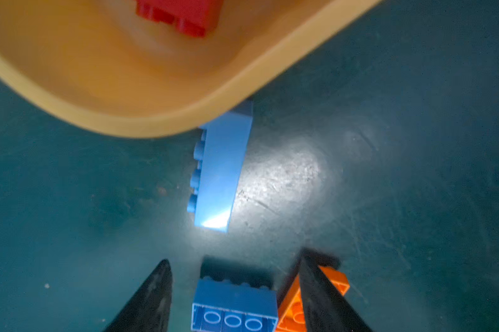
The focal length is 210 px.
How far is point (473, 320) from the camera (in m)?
0.17
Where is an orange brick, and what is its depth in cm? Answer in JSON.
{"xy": [291, 315], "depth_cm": 17.5}
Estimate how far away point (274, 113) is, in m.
0.12
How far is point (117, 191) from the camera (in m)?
0.15
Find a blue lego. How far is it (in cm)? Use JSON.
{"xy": [234, 311], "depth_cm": 15.5}
